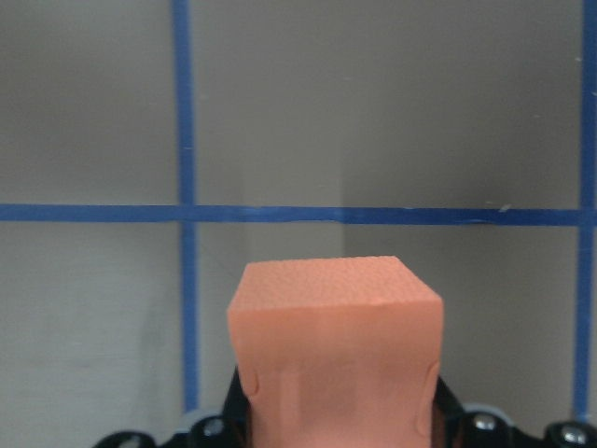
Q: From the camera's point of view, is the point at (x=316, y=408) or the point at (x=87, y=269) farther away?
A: The more distant is the point at (x=87, y=269).
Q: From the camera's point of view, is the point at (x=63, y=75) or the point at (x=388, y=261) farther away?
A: The more distant is the point at (x=63, y=75).
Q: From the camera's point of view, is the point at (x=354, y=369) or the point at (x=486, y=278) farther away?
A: The more distant is the point at (x=486, y=278).
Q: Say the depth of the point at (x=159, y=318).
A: 26 centimeters.
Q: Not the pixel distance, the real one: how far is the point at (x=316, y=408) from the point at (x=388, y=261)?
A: Just about 6 centimeters.
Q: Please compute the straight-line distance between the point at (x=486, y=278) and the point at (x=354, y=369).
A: It comes to 17 centimeters.
